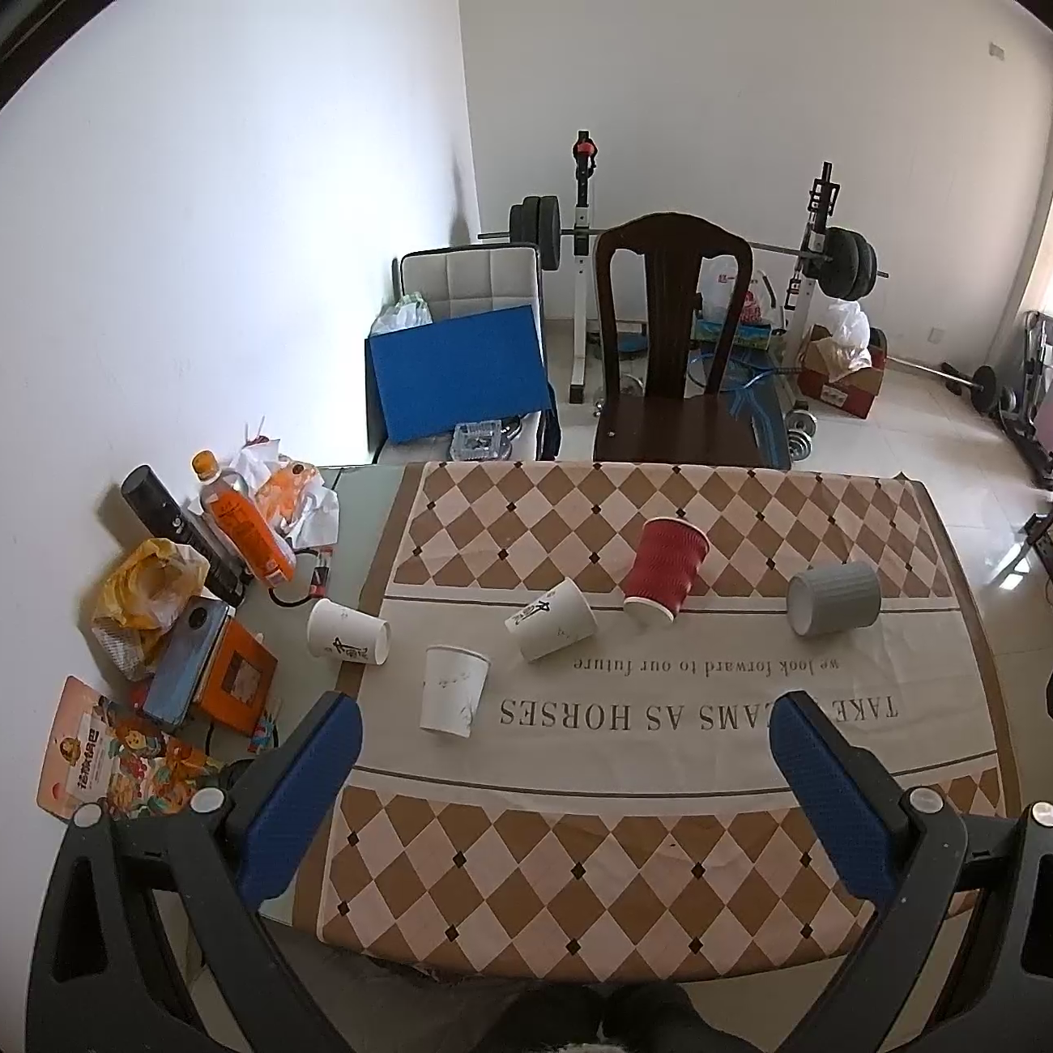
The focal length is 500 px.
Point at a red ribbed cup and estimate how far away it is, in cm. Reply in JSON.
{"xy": [664, 571], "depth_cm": 56.6}
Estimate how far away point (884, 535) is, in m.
0.669
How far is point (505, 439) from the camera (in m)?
1.246
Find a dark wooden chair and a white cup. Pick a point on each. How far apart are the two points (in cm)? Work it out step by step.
Dark wooden chair: at (672, 381), depth ≈ 137.0 cm
White cup: at (551, 620), depth ≈ 54.2 cm
Gap across the image ≈ 65.7 cm
Depth gap = 137.0 − 54.2 = 82.8 cm
Distance = √(gap across the image² + depth gap²) = √(65.7² + 82.8²) = 105.7 cm
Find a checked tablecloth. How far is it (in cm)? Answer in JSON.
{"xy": [640, 850], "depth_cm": 43.9}
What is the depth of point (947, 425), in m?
2.008
